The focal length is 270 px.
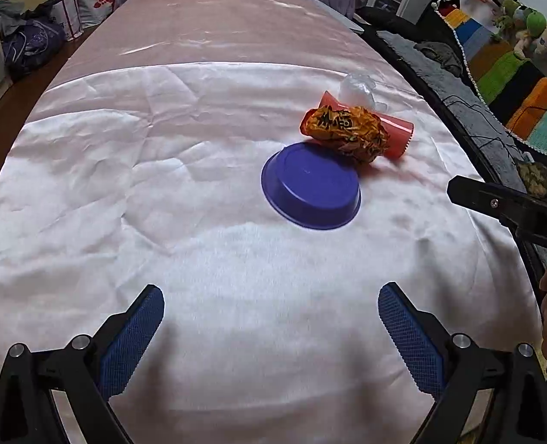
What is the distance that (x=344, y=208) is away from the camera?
174mm

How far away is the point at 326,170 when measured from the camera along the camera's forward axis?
0.186 metres

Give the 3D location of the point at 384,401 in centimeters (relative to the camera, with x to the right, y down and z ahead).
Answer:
(6.6, 10.8, 12.1)

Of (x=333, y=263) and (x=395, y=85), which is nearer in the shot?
(x=333, y=263)

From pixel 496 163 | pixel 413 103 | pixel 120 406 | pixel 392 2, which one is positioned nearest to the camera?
pixel 120 406

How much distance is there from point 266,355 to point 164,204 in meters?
0.112

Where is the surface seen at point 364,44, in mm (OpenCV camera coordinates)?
(177, -343, 408)

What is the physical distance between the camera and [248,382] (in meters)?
0.120

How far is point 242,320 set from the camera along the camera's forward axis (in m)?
0.137

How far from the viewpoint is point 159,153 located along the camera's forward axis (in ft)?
0.599

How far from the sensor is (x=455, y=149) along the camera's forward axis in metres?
0.270

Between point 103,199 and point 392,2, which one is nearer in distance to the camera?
point 103,199

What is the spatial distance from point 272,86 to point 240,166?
122mm

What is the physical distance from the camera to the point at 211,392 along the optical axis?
114mm

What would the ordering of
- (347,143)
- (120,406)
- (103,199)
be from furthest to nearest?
(347,143) > (103,199) > (120,406)

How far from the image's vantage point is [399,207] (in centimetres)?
20.0

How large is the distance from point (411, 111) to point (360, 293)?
0.254 m

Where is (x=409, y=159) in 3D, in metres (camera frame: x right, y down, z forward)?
(0.136, -0.062, 0.235)

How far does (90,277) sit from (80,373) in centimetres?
9.6

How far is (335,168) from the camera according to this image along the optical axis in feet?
0.620

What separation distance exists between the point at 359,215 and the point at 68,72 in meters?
0.382

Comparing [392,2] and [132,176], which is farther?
[392,2]

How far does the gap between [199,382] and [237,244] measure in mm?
84
